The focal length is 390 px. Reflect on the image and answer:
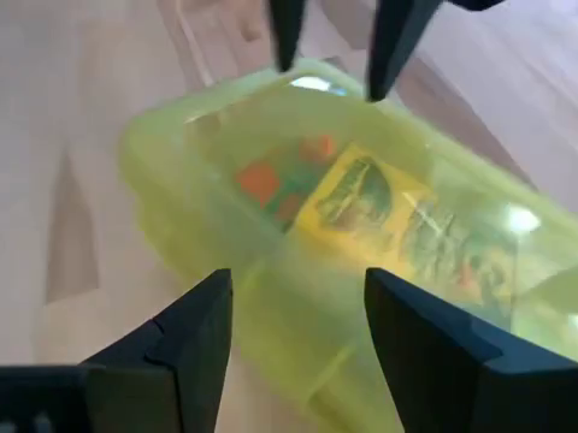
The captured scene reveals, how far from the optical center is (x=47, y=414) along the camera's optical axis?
0.035 m

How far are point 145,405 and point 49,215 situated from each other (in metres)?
0.232

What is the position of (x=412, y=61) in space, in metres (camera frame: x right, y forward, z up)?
(0.099, 0.320, 0.125)

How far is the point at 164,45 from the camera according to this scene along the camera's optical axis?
1.067ft

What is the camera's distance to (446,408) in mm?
69

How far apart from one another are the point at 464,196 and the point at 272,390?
15.3 cm

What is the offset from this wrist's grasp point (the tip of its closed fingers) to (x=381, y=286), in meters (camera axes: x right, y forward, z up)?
(0.017, -0.015, 0.002)

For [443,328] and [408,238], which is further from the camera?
[408,238]

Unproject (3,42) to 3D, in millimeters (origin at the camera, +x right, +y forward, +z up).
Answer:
(-248, 323, 151)

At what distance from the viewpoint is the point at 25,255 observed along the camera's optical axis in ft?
0.727

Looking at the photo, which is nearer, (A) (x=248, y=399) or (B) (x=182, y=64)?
(A) (x=248, y=399)

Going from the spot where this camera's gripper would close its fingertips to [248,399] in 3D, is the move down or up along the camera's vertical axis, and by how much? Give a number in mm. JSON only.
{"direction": "down", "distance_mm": 70}

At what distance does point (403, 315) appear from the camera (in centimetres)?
8.3

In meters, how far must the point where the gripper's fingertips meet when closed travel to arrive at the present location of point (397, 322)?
0.030

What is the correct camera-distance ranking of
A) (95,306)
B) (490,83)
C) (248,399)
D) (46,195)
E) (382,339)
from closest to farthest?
(382,339) < (248,399) < (95,306) < (46,195) < (490,83)

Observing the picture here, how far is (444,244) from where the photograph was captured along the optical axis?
0.712 feet

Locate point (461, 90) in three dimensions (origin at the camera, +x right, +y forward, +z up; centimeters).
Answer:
(13.2, 30.5, 9.6)

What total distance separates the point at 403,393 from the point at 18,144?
29.5 cm

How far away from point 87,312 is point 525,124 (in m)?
0.315

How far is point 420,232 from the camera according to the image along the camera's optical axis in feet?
0.723

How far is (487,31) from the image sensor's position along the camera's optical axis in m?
0.344

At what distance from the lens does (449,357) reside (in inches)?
2.65

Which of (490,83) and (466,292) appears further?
(490,83)

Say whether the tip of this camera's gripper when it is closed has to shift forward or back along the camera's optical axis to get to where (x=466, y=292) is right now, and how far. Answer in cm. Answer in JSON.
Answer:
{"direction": "forward", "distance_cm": 9.3}

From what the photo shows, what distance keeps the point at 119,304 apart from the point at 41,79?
0.688ft

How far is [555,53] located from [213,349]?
0.379 meters

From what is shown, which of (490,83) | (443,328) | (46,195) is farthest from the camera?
(490,83)
